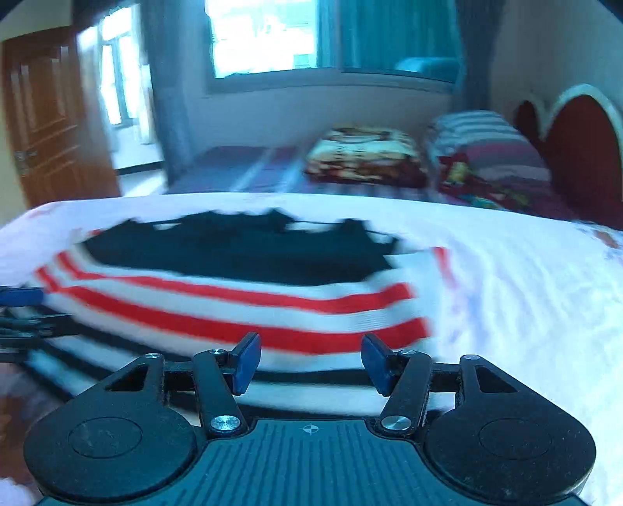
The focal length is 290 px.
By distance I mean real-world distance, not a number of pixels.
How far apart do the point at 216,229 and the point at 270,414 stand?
0.23 metres

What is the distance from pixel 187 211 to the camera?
1.285 ft

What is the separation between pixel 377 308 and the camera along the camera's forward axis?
214mm

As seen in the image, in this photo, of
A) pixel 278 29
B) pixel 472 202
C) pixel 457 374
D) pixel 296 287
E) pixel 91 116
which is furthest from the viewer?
pixel 91 116

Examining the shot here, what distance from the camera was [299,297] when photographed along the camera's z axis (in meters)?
0.22

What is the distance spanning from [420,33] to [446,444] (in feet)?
6.76

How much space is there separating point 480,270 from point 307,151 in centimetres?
143.8

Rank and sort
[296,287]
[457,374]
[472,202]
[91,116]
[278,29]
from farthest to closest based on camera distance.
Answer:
1. [91,116]
2. [278,29]
3. [472,202]
4. [296,287]
5. [457,374]

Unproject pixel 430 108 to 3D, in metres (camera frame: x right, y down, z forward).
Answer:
(0.716, -0.976, 1.450)

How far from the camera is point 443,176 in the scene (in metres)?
1.10

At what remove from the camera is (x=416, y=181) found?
3.568 ft

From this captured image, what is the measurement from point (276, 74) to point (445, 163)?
1.14m

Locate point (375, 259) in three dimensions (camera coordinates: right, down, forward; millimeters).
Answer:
(58, -9, 258)

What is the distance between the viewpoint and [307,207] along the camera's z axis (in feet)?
1.25

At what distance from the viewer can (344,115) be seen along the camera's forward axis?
1553 millimetres

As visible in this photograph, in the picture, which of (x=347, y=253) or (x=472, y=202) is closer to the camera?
(x=347, y=253)

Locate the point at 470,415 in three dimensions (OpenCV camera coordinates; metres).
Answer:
(0.037, 0.034, 0.054)

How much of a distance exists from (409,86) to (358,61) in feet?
1.15

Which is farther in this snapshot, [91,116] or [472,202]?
[91,116]

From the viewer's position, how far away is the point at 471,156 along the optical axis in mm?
1023

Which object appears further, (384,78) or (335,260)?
(384,78)

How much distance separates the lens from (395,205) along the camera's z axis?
389 mm

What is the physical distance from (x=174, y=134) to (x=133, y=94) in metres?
2.18
